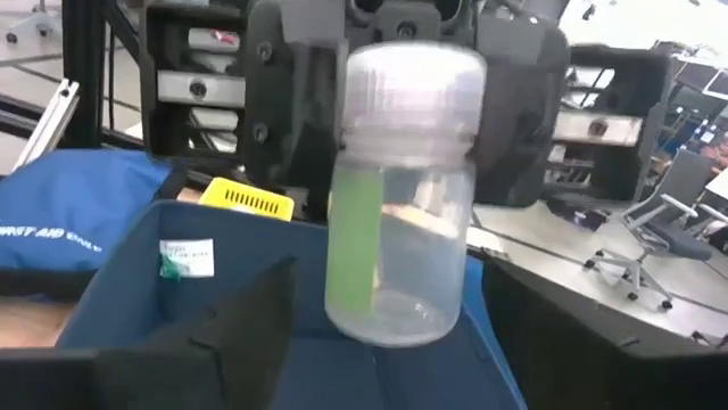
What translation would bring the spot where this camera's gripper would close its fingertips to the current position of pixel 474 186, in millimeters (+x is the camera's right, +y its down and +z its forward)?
(24, -25, 3)

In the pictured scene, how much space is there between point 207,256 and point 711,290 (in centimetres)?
497.5

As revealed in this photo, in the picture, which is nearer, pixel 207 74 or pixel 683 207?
pixel 207 74

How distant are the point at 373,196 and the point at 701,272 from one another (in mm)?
5419

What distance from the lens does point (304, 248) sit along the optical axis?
1.180 feet

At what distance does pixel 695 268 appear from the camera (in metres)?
4.03

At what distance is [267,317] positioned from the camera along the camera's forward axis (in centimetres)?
7.8

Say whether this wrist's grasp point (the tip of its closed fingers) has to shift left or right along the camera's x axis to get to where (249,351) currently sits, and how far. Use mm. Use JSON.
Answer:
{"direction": "left", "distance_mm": 32}

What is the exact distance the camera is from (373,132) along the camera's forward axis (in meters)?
0.10

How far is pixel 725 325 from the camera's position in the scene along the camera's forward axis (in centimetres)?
306.7

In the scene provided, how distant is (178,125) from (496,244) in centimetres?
72.2

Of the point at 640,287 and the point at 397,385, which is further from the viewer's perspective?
the point at 640,287

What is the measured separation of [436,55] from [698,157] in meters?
3.65

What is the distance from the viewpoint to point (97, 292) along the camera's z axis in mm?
217

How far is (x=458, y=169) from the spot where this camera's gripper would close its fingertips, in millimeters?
34

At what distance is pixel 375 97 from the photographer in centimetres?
9.7

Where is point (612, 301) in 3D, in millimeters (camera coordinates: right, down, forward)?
(1941, 728, 2815)

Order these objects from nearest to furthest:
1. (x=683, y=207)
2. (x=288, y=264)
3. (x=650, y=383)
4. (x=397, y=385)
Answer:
(x=650, y=383), (x=288, y=264), (x=397, y=385), (x=683, y=207)

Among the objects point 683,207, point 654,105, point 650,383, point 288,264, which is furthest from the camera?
point 683,207

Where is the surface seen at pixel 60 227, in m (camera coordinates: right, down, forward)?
(-0.265, 0.018, 0.321)

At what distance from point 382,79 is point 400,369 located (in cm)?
33.7

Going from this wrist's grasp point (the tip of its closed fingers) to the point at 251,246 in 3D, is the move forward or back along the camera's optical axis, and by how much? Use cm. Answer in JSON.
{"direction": "forward", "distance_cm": 23.5}

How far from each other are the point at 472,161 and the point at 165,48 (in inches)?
4.33

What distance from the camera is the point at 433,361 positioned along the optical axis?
33.4 centimetres

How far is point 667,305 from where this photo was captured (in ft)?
9.77

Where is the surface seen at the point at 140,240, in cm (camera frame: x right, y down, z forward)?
(-17.0, 2.6, 28.0)

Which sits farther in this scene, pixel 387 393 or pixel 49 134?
pixel 49 134
